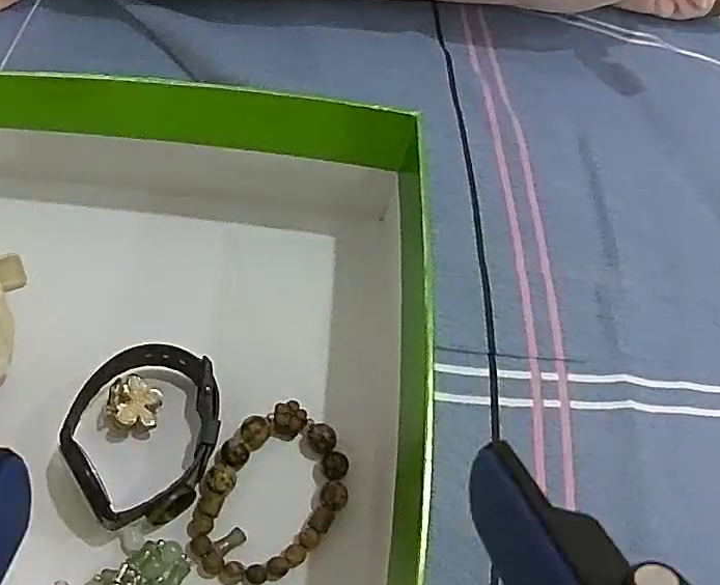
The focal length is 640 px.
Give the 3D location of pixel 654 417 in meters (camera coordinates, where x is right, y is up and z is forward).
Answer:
(0.145, -0.060, 0.284)

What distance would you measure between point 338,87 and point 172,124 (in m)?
0.135

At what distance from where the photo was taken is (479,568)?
235mm

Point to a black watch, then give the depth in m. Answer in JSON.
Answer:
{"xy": [151, 438], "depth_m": 0.236}

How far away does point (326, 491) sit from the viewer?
23.0cm

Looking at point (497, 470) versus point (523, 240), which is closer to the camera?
point (497, 470)

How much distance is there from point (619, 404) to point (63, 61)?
36.1 cm

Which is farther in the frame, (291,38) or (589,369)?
(291,38)

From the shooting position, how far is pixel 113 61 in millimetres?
342

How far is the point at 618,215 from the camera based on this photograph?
1.141 ft

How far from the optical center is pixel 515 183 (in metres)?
0.345

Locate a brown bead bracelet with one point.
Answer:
[276, 490]

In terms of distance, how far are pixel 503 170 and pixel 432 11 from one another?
0.151 meters

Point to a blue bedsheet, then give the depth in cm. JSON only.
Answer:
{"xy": [660, 230], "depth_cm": 34.8}

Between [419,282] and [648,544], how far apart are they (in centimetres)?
16.4

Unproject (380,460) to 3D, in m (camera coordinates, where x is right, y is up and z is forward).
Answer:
(0.009, -0.063, 0.237)

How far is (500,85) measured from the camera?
15.28 inches

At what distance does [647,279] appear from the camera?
1.073ft

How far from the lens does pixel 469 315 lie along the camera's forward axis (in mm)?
295
